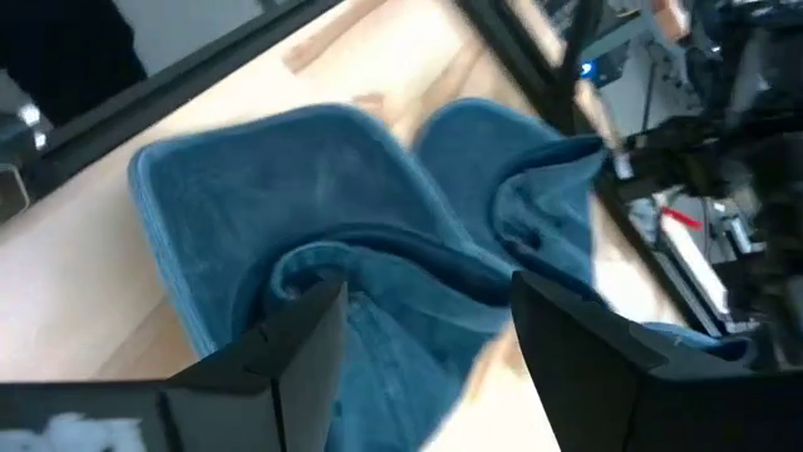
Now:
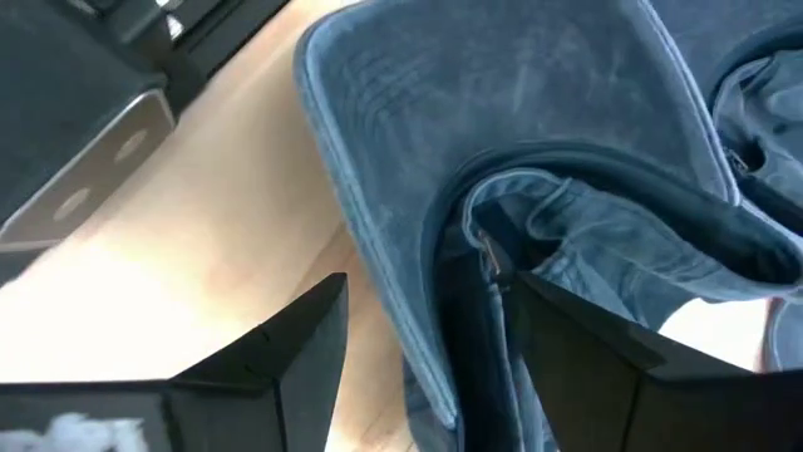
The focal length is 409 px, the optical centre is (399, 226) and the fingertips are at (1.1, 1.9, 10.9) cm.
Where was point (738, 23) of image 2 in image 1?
[495, 151]
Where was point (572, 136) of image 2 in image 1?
[361, 220]
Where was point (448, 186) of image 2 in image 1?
[266, 256]
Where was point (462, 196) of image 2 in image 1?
[275, 261]
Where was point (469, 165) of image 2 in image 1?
[284, 241]
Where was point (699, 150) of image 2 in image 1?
[439, 218]
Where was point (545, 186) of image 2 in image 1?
[343, 253]
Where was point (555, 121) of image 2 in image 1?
[348, 211]
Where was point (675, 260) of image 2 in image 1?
[440, 299]
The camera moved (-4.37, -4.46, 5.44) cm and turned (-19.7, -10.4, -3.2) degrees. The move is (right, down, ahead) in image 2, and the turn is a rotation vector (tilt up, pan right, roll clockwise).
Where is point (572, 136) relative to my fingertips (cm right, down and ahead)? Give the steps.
In image 1: (361, 220)
Lens distortion: small
With the camera's turn undone = (361, 220) rotated by (19.7, 10.4, 3.2) degrees = (441, 72)
Disparity in x = 441 - 572 = -131 px
Pixels from centre = 441 - 399 = 42 px
Depth = (focal length * move right - pixels from centre * move ahead) / disparity = (409 * (-4.37) - 42 * 5.44) / (-131) = (-1787.33 - 228.48) / (-131) = -2015.81 / (-131) = 15.4 cm
Right of the camera = (x - centre x) * depth / focal length = (572 - 399) * 15.4 / 409 = 6.5 cm
Down from the camera = (y - centre y) * depth / focal length = (136 - 226) * 15.4 / 409 = -3.4 cm
From the fingertips = (right, down, depth) - fingertips = (6.5, -3.4, 15.4) - (1.1, 1.9, 10.9) = (5.4, -5.3, 4.5) cm
Would closing now pinch that exact spot? no
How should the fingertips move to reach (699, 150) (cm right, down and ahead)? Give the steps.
In image 1: (439, 218)
Lens distortion: small
With the camera's turn undone = (439, 218) rotated by (19.7, 10.4, 3.2) degrees = (527, 72)
Disparity in x = 527 - 699 = -172 px
Pixels from centre = 527 - 399 = 128 px
Depth = (focal length * move right - pixels from centre * move ahead) / disparity = (409 * (-4.37) - 128 * 5.44) / (-172) = (-1787.33 - 696.32) / (-172) = -2483.65 / (-172) = 14.4 cm
Right of the camera ≈ 10.7 cm
Down from the camera ≈ -2.8 cm
From the fingertips = (right, down, depth) - fingertips = (10.7, -2.8, 14.4) - (1.1, 1.9, 10.9) = (9.6, -4.7, 3.5) cm
Would closing now pinch that exact spot? no
